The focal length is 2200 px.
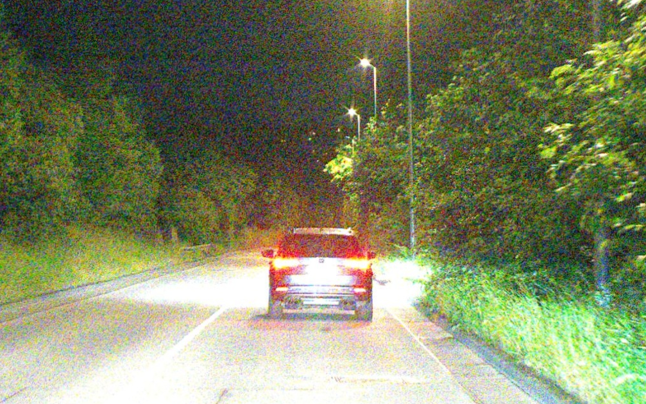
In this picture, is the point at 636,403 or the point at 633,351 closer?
the point at 636,403

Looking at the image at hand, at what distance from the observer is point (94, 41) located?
223 ft

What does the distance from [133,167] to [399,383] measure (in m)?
46.8

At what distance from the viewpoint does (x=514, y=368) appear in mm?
24116

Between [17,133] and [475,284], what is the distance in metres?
16.0

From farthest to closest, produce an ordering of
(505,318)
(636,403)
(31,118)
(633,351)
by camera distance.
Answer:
1. (31,118)
2. (505,318)
3. (633,351)
4. (636,403)

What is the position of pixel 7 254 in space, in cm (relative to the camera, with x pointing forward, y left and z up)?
(4202, 604, -99)

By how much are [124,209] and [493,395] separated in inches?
2244

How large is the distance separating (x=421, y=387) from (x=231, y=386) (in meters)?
1.88

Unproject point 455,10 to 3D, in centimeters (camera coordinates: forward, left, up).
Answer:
(7538, -452, 648)

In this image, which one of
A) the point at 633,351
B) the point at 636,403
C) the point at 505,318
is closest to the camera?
the point at 636,403

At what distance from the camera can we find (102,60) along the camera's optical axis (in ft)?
224

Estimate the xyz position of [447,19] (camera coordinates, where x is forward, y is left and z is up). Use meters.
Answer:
(75.34, -4.26, 6.19)

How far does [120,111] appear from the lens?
68716mm

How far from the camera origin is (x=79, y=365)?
80.5 ft

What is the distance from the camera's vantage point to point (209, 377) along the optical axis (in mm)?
22707

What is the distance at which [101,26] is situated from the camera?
68847 millimetres

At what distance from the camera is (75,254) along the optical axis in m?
52.5

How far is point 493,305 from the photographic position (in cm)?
2879

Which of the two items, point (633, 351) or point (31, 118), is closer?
point (633, 351)

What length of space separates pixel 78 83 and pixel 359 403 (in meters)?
48.9

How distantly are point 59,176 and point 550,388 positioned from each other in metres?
33.5
